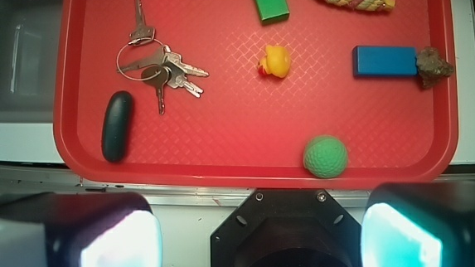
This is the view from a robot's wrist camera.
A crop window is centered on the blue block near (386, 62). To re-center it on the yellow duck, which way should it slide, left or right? Left.
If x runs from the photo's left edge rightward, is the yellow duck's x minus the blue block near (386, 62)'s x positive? No.
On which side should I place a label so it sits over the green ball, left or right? Right.
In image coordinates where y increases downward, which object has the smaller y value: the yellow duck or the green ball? The yellow duck.
